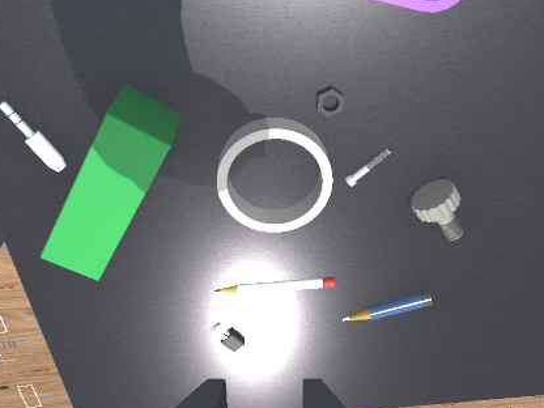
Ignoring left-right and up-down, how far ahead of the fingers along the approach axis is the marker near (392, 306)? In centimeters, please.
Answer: 32.8 centimeters.
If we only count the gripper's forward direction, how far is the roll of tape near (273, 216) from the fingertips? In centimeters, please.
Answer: 29.4 centimeters.
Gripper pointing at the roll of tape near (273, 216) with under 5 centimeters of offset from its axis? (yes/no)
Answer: Yes.
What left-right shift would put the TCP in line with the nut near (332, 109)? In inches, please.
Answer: 1.4 inches right.
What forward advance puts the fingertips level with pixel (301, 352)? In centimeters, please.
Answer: 35.0 centimeters.
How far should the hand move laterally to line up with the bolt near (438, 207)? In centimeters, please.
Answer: 12.2 centimeters right.
